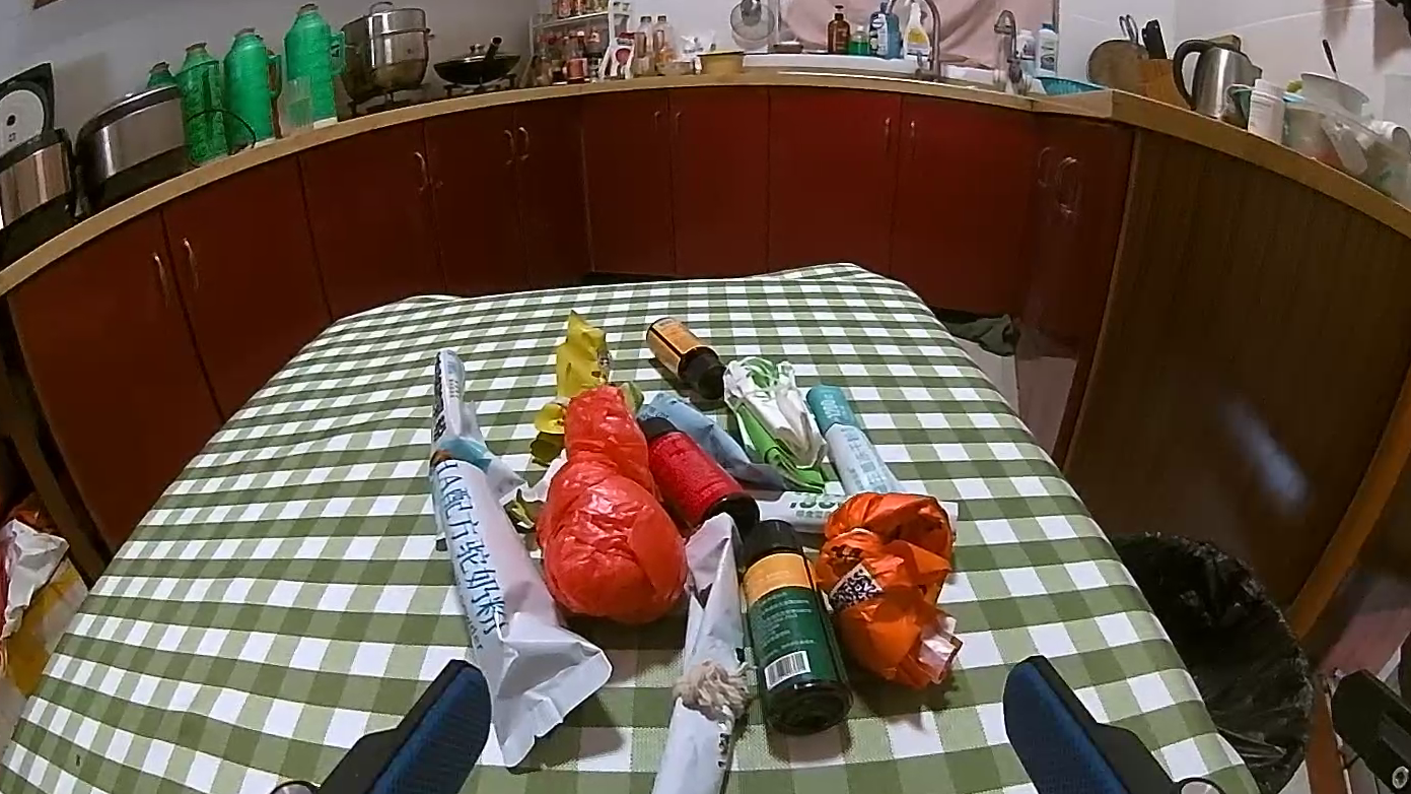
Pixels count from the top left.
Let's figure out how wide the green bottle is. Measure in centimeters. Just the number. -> 2.4
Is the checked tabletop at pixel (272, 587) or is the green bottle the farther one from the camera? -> checked tabletop
